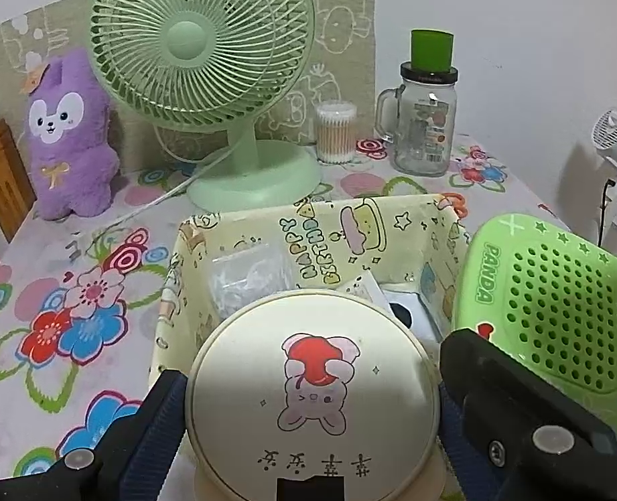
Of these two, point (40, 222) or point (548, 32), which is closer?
point (40, 222)

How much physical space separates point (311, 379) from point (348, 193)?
392 mm

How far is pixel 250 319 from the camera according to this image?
4.97 inches

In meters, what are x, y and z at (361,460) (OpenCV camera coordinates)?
(0.014, 0.055, 0.098)

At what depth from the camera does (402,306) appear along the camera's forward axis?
323mm

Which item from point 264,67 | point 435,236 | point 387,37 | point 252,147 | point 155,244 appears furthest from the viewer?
point 387,37

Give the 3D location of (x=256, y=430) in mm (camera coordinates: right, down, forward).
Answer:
(-14, 48, 103)

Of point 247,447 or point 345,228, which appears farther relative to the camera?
point 345,228

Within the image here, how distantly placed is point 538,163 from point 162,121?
699mm

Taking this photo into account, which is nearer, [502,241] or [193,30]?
[502,241]

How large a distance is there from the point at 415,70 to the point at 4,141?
0.574 meters

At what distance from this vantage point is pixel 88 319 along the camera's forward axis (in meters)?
0.347

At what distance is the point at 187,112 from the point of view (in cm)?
36.5

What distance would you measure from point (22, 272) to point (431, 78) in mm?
539

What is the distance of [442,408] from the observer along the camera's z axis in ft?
0.349

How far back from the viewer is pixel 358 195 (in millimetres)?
488

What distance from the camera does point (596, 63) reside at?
602 millimetres

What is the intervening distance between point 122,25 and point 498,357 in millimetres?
374

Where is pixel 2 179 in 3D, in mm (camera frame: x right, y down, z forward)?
(-462, -114, 491)

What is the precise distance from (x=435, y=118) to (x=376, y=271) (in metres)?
0.251

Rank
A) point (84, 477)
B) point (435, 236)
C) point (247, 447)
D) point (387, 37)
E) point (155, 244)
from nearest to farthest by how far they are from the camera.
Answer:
1. point (84, 477)
2. point (247, 447)
3. point (435, 236)
4. point (155, 244)
5. point (387, 37)

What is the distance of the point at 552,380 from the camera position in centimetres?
9.1

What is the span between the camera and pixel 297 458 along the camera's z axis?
0.323 feet
